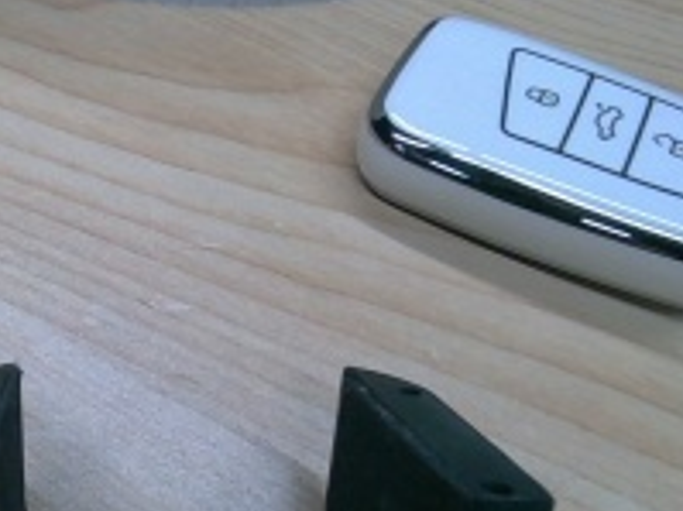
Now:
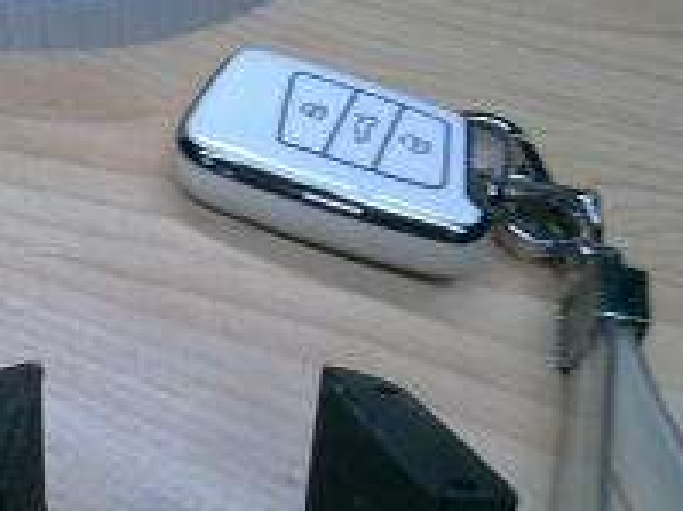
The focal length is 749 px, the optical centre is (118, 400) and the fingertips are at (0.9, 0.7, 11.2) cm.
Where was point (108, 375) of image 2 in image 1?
[280, 399]
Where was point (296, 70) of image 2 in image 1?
[516, 46]
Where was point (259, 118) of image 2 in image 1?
[475, 100]
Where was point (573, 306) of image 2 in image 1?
out of view
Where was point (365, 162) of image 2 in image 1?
[613, 165]
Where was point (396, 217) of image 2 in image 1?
[646, 235]
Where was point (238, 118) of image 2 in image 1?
[449, 99]
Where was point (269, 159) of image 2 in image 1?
[485, 152]
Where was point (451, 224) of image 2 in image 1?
out of view
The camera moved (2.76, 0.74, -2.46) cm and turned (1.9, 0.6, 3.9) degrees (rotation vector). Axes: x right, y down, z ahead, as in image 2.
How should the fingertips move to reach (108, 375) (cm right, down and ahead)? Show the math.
Match in image 1: (280, 399)
Lens distortion: small
Corrected for the turn = (280, 399) rotated by (-1.9, -0.6, -3.9) degrees = (272, 413)
Parallax in x = 272 - 108 = 164 px
Pixels from centre = 272 - 118 = 154 px
Depth = (focal length * move right - pixels from centre * move ahead) / parallax = (749 * 2.76 - 154 * (-2.46)) / 164 = (2067.24 - (-378.84)) / 164 = 2446.08 / 164 = 14.9 cm
Right of the camera = (x - centre x) * depth / focal length = (108 - 118) * 14.9 / 749 = -0.2 cm
Down from the camera = (y - centre y) * depth / focal length = (375 - 400) * 14.9 / 749 = -0.5 cm
From the fingertips = (right, down, depth) - fingertips = (-0.2, -0.5, 14.9) - (0.9, 0.7, 11.2) = (-1.1, -1.2, 3.7) cm
Between the fingers? no
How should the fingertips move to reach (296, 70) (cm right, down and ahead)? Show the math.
Match in image 1: (516, 46)
Lens distortion: small
Corrected for the turn = (516, 46) rotated by (-1.9, -0.6, -3.9) degrees = (476, 52)
Parallax in x = 476 - 296 = 180 px
Pixels from centre = 476 - 118 = 358 px
Depth = (focal length * move right - pixels from centre * move ahead) / parallax = (749 * 2.76 - 358 * (-2.46)) / 180 = (2067.24 - (-880.68)) / 180 = 2947.92 / 180 = 16.4 cm
Right of the camera = (x - centre x) * depth / focal length = (296 - 118) * 16.4 / 749 = 3.9 cm
Down from the camera = (y - centre y) * depth / focal length = (70 - 400) * 16.4 / 749 = -7.2 cm
From the fingertips = (right, down, depth) - fingertips = (3.9, -7.2, 16.4) - (0.9, 0.7, 11.2) = (3.0, -7.9, 5.2) cm
Between the fingers? no
